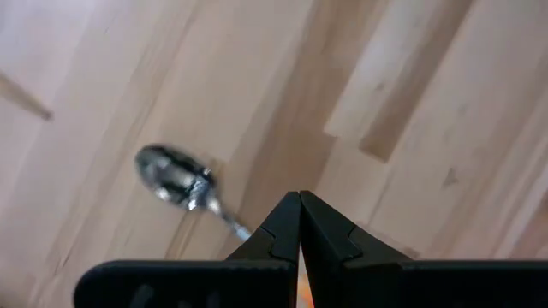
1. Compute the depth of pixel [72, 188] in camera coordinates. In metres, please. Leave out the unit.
0.192
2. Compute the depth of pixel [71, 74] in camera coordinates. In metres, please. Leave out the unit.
0.191
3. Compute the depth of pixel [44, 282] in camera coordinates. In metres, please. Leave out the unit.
0.195
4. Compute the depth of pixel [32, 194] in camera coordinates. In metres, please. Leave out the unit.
0.195
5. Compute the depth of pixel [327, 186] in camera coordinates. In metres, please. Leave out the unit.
0.173
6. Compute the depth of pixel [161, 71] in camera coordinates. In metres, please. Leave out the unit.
0.184
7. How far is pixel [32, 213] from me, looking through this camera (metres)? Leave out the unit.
0.195
